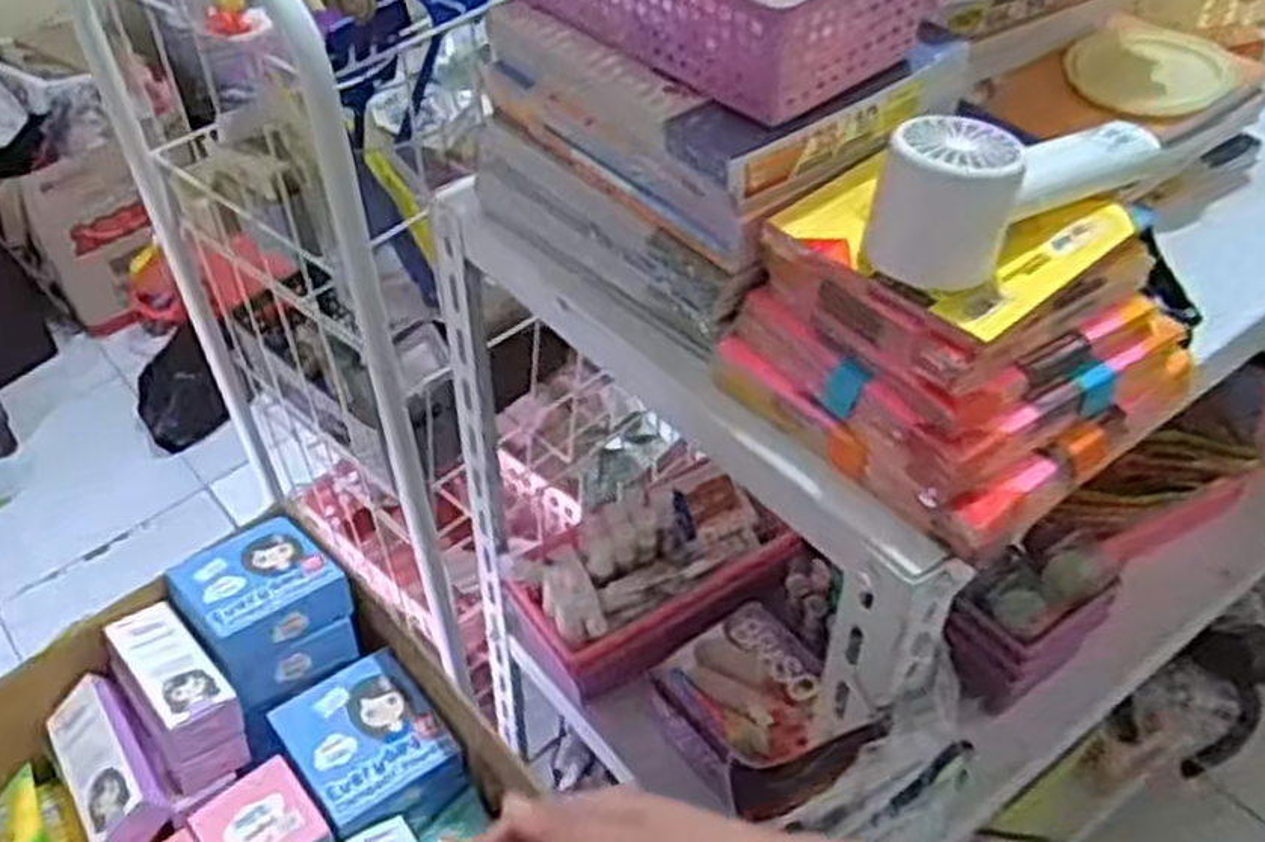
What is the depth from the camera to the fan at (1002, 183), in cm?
51.6
